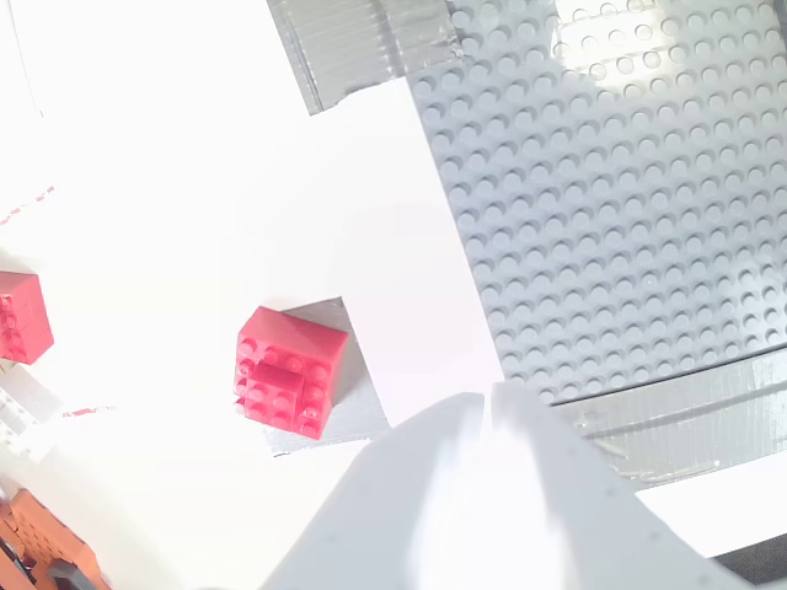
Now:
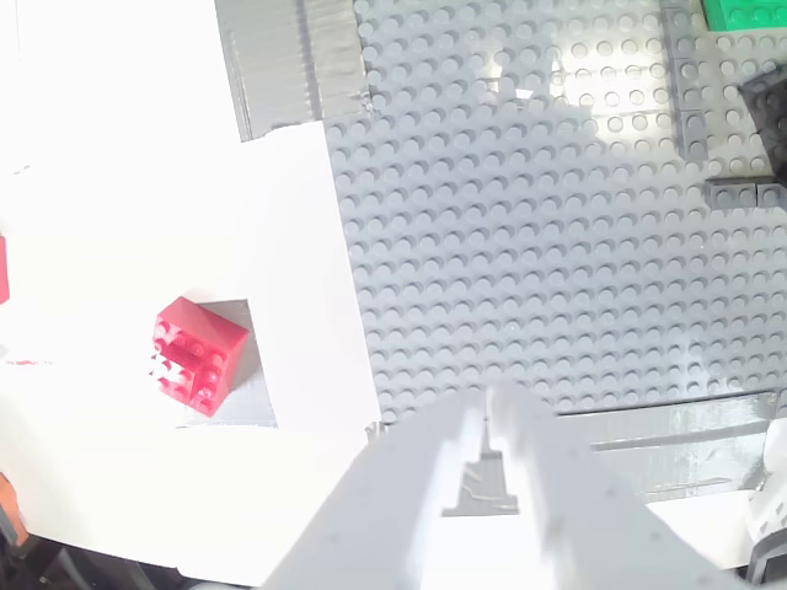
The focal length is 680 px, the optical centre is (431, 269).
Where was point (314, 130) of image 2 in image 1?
[396, 89]
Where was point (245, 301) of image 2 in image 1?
[338, 299]
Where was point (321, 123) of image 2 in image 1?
[404, 79]
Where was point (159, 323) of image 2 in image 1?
[242, 342]
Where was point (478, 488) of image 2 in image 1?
[624, 464]
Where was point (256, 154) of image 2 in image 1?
[330, 127]
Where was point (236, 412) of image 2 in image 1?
[344, 427]
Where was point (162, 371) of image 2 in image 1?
[256, 397]
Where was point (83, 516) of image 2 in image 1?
[172, 567]
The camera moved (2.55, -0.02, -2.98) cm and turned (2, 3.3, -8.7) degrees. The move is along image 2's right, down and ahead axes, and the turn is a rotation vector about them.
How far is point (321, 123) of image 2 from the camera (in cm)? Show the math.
In image 1: (404, 79)
Lens distortion: too large to triangulate
Depth by eye ~ 21.3 cm
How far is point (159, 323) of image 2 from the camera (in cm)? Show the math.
In image 1: (242, 342)
Lens distortion: too large to triangulate
Depth by eye ~ 22.6 cm
